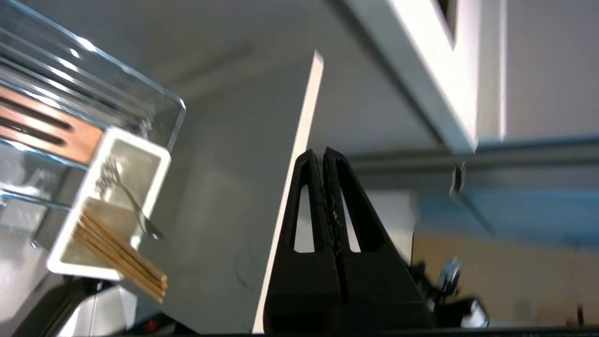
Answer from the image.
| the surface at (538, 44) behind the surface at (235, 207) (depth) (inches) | 9 |
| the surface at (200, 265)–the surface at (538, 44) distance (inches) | 27 |
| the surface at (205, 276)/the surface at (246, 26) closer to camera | surface at (205, 276) |
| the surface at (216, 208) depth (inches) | 14 |
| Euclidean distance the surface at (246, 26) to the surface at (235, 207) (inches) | 10 |
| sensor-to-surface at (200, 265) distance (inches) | 13 |
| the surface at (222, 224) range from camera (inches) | 13 |
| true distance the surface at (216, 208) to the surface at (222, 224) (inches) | 1 |
